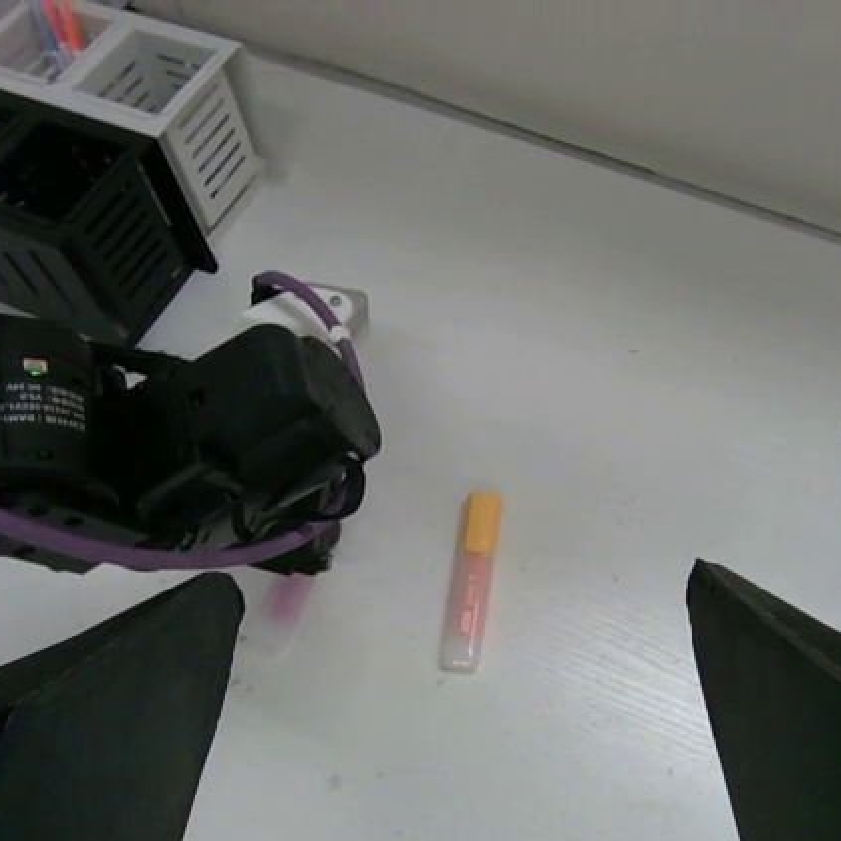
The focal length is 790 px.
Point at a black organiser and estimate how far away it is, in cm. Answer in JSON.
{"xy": [68, 223], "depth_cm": 48.7}
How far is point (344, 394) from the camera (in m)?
0.31
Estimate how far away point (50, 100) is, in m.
0.54
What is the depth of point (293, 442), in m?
0.29
